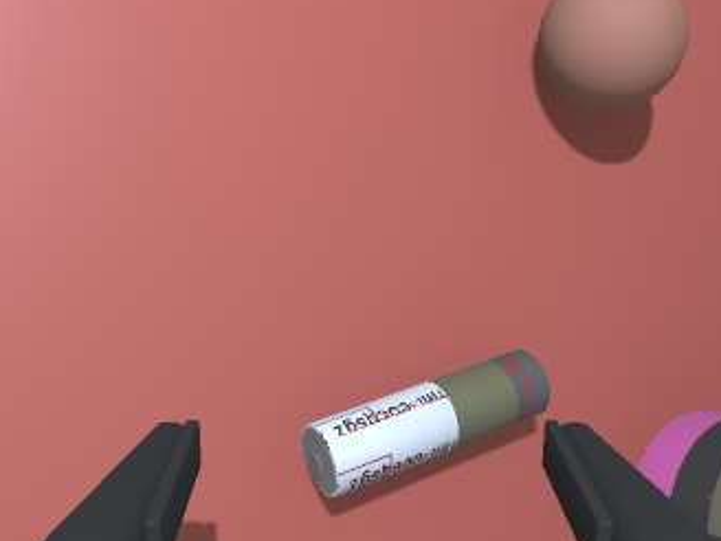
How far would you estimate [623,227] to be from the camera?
265 mm

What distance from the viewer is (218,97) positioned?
0.206m

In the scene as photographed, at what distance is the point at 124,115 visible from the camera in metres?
0.196

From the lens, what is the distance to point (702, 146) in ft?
0.928

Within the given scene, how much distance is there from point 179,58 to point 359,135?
0.164ft

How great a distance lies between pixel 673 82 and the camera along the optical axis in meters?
0.278

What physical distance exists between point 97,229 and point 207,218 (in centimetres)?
2.6

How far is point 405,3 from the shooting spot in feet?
0.761

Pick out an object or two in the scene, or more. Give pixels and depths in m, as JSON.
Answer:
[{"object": "ball", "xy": [614, 36], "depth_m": 0.220}, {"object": "battery", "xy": [423, 421], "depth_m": 0.208}]

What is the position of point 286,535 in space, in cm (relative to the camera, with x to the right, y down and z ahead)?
(-1.8, 6.5, 21.0)

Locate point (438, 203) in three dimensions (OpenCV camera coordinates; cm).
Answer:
(2.1, -1.8, 23.4)

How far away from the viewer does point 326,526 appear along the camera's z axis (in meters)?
0.215

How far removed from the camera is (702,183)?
0.282 metres
